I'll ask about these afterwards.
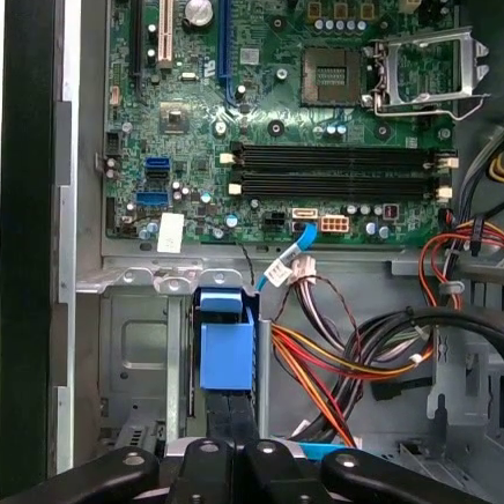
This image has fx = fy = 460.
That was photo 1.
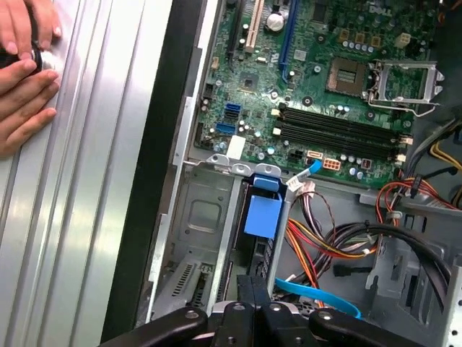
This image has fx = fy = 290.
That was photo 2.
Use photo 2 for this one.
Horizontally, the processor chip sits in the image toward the right.
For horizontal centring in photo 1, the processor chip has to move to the left.
